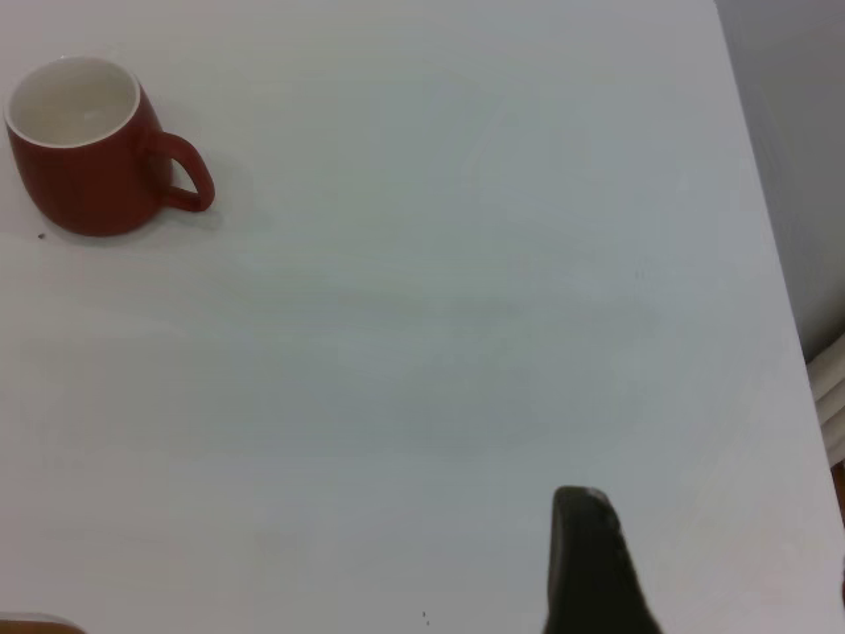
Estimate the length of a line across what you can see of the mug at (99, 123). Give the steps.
True size ≈ 11.1 cm
Edges: (80, 57), (130, 231)
Apparent size = √((130 − 80)² + (231 − 57)²) = 181 px
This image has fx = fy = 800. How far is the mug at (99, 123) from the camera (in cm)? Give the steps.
Distance = focal length × true size / apparent size = 800 × 11.1 / 181 = 49.1 cm
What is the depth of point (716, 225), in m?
0.589
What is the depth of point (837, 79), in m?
0.794
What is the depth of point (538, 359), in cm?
52.3
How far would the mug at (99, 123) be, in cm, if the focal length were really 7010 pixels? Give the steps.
Distance = focal length × true size / apparent size = 7010 × 11.1 / 181 = 429.9 cm
